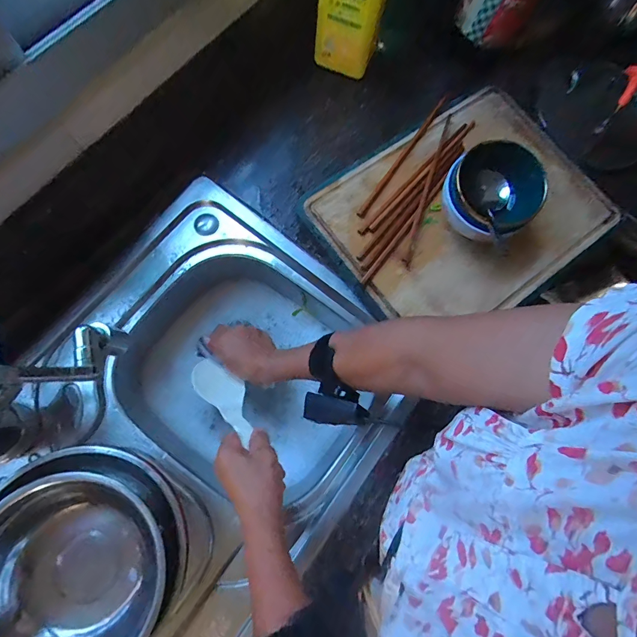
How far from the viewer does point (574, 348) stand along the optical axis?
0.207 meters

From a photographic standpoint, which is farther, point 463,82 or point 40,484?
point 463,82

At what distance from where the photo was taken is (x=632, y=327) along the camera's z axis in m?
0.183

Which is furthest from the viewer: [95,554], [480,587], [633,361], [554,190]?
[554,190]

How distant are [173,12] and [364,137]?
0.976 ft

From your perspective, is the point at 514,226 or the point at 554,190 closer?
the point at 514,226

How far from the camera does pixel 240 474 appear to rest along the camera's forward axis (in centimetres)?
36.3

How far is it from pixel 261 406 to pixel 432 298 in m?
0.302

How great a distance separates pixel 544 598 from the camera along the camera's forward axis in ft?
0.601

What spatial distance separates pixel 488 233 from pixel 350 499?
36.2 centimetres

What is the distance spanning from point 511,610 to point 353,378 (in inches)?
8.73

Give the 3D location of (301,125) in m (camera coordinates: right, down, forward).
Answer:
(-0.026, -0.302, 0.571)

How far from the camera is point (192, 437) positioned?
531 mm

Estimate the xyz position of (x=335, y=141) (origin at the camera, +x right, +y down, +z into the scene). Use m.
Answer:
(0.026, -0.273, 0.564)

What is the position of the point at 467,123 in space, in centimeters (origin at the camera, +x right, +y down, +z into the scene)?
(22.3, -29.1, 54.6)

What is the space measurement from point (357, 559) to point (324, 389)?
200 mm

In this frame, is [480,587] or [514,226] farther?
[514,226]

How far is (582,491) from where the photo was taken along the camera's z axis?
178 mm

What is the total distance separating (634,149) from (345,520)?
775mm

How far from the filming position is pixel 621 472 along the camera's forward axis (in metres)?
0.170

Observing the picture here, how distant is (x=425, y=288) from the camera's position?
487 mm

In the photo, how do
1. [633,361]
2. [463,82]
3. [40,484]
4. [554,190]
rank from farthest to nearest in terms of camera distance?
[463,82], [554,190], [40,484], [633,361]

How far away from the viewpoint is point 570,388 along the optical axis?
0.673 feet
